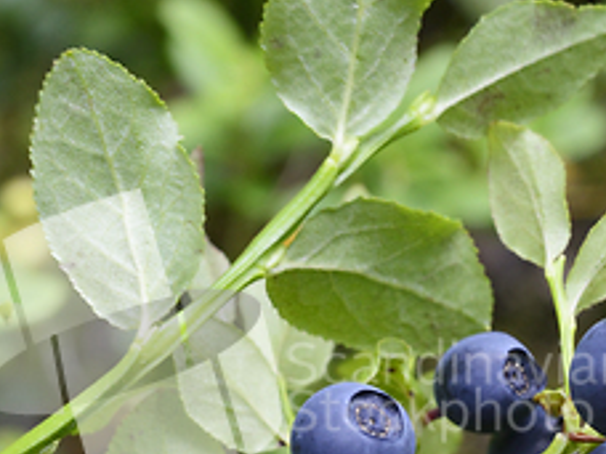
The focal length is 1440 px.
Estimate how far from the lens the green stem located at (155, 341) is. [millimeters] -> About 83 millimeters from the camera.
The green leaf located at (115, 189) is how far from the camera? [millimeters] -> 86 millimeters from the camera.
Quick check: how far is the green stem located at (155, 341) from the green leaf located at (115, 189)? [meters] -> Around 0.010 meters.
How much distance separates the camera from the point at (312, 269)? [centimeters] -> I'd estimate 8.7 centimeters.
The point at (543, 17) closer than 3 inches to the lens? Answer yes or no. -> No.
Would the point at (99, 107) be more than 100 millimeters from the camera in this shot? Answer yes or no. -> No.
